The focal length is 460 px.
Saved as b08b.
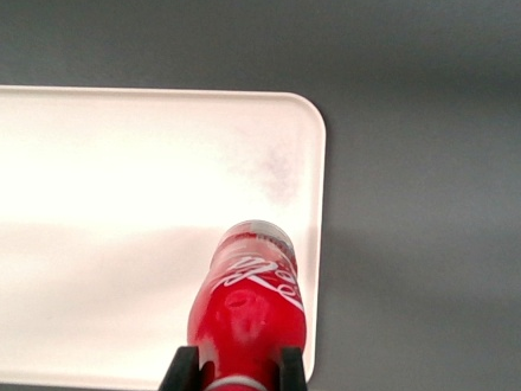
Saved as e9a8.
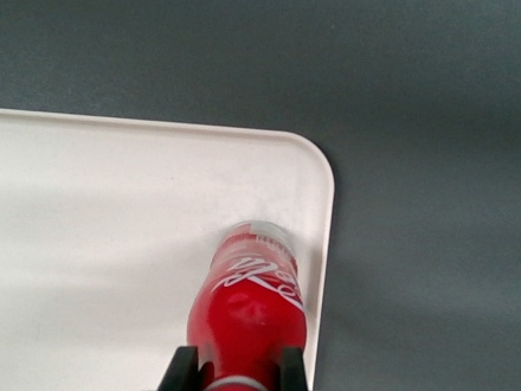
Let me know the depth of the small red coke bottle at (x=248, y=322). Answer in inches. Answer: 6 inches.
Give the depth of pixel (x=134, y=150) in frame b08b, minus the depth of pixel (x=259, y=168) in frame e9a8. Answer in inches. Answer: 4 inches.
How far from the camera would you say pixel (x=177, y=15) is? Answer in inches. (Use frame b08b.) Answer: 15 inches.
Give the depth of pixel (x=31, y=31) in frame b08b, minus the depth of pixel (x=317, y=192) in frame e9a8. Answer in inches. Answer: 4 inches.
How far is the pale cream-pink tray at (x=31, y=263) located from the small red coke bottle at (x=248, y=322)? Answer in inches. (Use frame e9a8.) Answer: 9 inches.
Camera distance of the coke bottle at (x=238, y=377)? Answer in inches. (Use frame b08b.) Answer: 5 inches.
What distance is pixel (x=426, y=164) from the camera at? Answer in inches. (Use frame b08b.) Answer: 15 inches.
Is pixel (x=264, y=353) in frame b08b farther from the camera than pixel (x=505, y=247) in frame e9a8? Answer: Nope.
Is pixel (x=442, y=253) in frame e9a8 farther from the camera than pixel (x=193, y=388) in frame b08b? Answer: Yep.
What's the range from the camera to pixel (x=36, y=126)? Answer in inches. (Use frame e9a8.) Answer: 12 inches.
